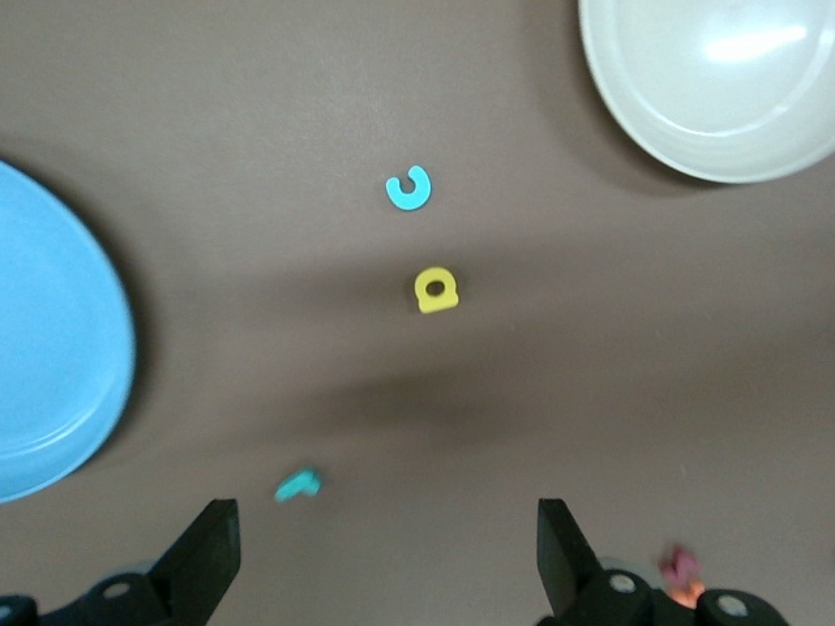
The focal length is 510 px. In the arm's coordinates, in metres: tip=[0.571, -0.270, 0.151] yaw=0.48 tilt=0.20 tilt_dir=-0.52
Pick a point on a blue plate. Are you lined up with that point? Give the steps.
Blue plate: pixel (68, 344)
Spot straight below the gripper: (376, 357)
Error right in the image ~ -0.170 m
Error up in the image ~ 0.022 m
Image right, in the arm's axes = (cos(yaw), sin(yaw)) = (cos(0.48), sin(0.48)) = (0.887, 0.462)
Image up, in the arm's axes = (-sin(yaw), cos(yaw)) = (-0.462, 0.887)
Move = error right * image right + error up * image up = -0.170 * (0.887, 0.462) + 0.022 * (-0.462, 0.887) = (-0.161, -0.059) m
Target = tip + move = (0.571, -0.270) + (-0.161, -0.059) = (0.410, -0.329) m
Length of the move = sqrt((-0.161)**2 + (-0.059)**2) = 0.171 m
Lined up (within 0.02 m)? 0.171 >= 0.02, so no
